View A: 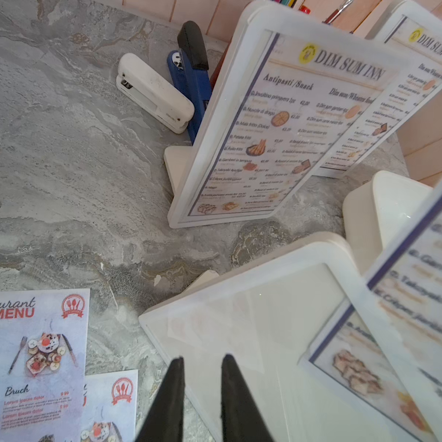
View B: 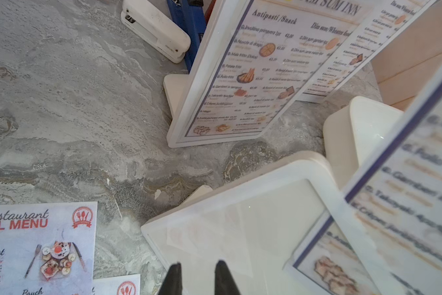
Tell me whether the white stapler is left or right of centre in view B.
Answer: left
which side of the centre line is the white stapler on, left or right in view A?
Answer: left
